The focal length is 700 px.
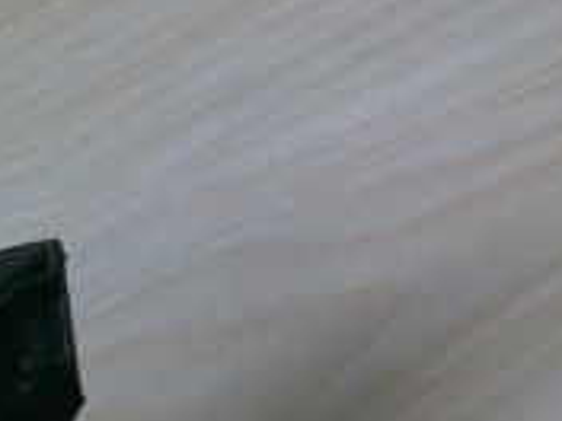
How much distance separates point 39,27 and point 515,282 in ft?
0.43

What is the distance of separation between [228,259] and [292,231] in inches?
0.64

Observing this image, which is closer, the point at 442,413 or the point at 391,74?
the point at 442,413

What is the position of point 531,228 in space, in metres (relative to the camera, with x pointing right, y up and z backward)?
(0.061, -0.004, -0.163)

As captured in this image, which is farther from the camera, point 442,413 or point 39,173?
point 39,173

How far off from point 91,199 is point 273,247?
0.04 meters

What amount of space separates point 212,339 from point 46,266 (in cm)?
7.2

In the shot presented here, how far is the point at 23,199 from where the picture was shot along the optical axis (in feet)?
0.55

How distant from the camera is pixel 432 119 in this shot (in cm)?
17.2

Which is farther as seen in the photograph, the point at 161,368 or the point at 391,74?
the point at 391,74

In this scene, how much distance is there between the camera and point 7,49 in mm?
181

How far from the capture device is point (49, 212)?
0.17m

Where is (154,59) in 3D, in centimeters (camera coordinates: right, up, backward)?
(-3.0, 3.7, -17.9)

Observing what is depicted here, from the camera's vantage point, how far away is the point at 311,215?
165mm

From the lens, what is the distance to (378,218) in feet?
0.54

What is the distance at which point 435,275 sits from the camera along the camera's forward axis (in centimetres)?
16.0

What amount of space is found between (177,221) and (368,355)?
54 mm

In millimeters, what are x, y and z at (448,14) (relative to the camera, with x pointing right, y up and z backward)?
(44, 51, -182)

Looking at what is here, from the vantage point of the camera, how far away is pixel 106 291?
16.1cm

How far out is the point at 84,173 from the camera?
0.17m

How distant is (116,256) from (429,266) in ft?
0.24
